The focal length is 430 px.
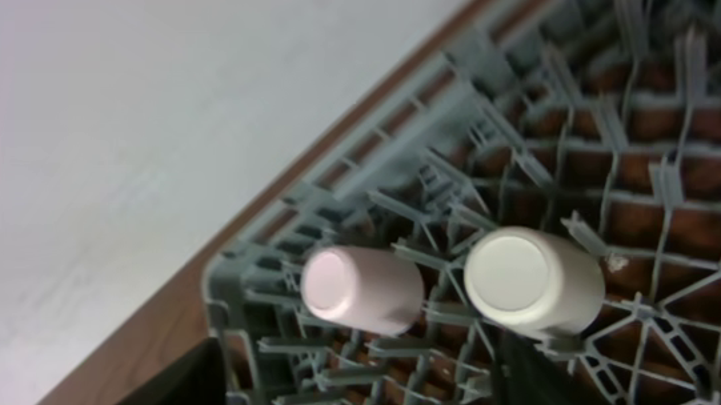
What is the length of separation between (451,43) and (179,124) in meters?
0.287

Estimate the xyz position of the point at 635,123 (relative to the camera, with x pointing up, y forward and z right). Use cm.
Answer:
(5.7, 31.2, 19.6)

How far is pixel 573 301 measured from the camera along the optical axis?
262 millimetres

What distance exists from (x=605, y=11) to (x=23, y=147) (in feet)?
1.721

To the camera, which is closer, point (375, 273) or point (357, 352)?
point (375, 273)

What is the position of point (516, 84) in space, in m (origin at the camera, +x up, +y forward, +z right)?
(0.098, 0.364, 0.130)

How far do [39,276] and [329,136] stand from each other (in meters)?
0.426

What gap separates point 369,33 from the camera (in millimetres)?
447

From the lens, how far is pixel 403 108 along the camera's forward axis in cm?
36.0

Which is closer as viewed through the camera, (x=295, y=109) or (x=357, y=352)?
(x=357, y=352)

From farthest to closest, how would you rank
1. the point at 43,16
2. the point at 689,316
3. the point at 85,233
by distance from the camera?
the point at 85,233 → the point at 43,16 → the point at 689,316

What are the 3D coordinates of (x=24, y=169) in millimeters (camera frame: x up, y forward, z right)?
(33, 428, -340)

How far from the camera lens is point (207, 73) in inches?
16.43

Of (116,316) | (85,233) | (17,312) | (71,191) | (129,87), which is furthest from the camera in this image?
(116,316)

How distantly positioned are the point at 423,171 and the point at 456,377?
185 millimetres

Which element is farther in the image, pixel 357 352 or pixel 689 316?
pixel 357 352

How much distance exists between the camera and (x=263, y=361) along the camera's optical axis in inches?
16.91

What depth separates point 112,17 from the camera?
349mm

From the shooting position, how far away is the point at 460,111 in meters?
0.374

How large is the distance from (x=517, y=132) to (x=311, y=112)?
9.39 inches

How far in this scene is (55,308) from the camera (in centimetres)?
62.0

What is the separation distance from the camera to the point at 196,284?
2.039 ft

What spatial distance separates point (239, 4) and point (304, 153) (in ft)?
0.683
